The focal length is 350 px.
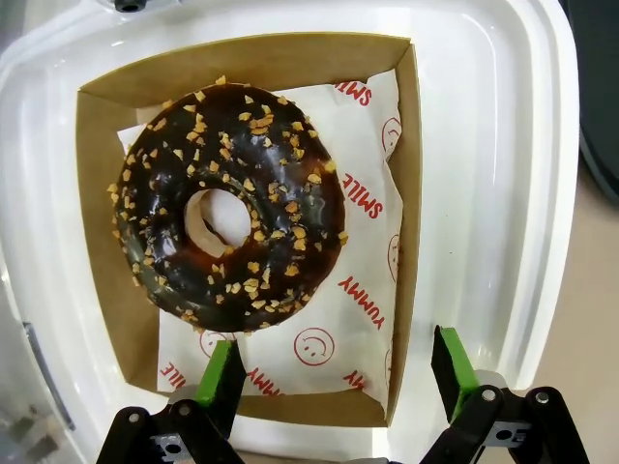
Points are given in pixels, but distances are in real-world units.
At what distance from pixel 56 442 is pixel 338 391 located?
25.2 cm

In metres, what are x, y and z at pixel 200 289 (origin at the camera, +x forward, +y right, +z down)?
(0.119, -0.038, 0.019)

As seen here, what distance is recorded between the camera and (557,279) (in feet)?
0.359

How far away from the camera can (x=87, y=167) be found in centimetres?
12.5

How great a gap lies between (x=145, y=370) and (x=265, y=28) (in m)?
0.166

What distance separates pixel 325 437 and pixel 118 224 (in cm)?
15.2

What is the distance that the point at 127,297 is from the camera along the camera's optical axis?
0.146 meters

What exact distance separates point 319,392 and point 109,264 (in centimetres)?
11.0

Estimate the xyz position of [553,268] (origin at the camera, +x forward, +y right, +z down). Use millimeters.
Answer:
(109, 92, 12)

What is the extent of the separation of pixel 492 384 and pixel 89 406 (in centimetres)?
27.0

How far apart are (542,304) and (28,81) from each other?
29.0cm

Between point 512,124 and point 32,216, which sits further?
point 32,216

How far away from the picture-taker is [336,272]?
0.140 meters

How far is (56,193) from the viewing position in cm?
16.6

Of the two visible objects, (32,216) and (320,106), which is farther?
(32,216)

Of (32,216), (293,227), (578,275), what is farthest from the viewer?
(32,216)

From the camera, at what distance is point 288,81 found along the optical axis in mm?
126

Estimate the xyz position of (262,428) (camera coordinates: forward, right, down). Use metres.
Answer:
(0.181, -0.027, 0.111)

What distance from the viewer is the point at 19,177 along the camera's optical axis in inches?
6.61

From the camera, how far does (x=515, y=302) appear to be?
0.120 metres

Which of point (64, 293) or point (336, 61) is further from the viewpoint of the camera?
point (64, 293)

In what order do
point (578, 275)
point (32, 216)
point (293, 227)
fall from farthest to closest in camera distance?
point (32, 216) → point (578, 275) → point (293, 227)

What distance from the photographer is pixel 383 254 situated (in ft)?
0.440
